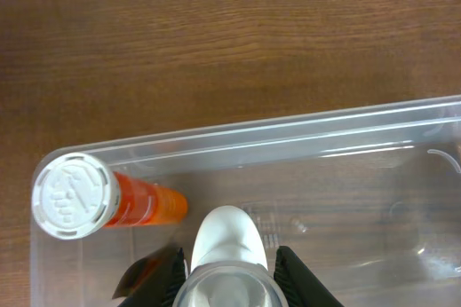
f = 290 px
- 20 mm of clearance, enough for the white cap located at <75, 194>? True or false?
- False.
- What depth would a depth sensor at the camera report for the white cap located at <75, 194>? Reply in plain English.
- The distance between the lens and the white cap located at <75, 194> is 112 mm.
